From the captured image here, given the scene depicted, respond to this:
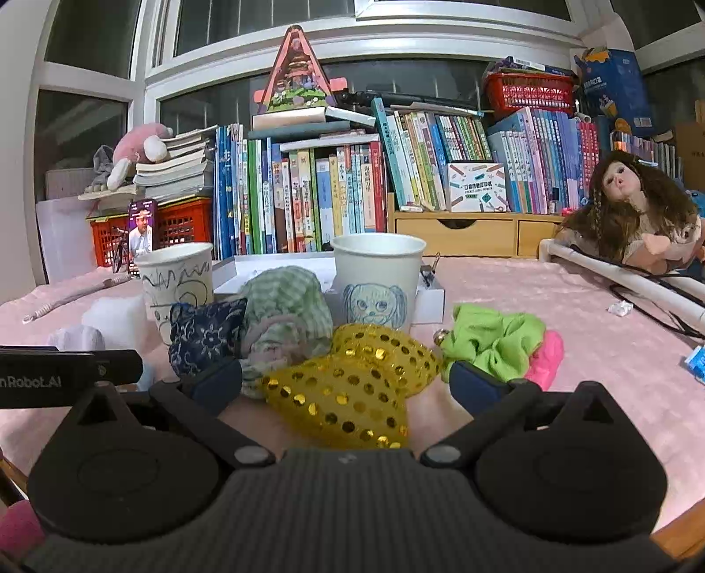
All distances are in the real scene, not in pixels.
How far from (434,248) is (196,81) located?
81.8cm

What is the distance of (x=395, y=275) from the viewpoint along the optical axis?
23.3 centimetres

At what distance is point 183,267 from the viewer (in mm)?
236

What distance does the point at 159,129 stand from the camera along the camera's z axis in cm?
62.7

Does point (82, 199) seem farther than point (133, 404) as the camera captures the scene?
Yes

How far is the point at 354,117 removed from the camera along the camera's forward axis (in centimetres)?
58.8

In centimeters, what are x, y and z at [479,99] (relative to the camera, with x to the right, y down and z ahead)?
(36.2, -52.8, 77.2)

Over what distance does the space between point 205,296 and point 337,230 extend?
44.0 cm

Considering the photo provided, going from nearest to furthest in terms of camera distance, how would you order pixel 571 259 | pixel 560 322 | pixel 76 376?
pixel 76 376 → pixel 560 322 → pixel 571 259

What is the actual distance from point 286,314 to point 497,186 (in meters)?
0.531

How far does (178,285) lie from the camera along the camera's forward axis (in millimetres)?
238

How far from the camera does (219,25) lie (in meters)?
0.766

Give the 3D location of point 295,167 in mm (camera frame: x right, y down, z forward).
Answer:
(-116, -240, 630)

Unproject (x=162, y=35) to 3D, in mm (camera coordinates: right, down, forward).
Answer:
(-632, -834, 713)

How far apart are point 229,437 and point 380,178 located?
586 millimetres

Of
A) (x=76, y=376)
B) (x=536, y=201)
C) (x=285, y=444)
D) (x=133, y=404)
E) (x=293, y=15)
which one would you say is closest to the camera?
(x=133, y=404)

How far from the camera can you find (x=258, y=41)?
0.672 meters

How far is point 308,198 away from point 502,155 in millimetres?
406

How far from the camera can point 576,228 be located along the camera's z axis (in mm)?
425

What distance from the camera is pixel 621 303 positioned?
0.283 metres

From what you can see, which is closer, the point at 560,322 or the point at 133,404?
the point at 133,404

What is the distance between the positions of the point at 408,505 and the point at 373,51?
2.927 feet

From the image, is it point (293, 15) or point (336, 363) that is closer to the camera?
point (336, 363)
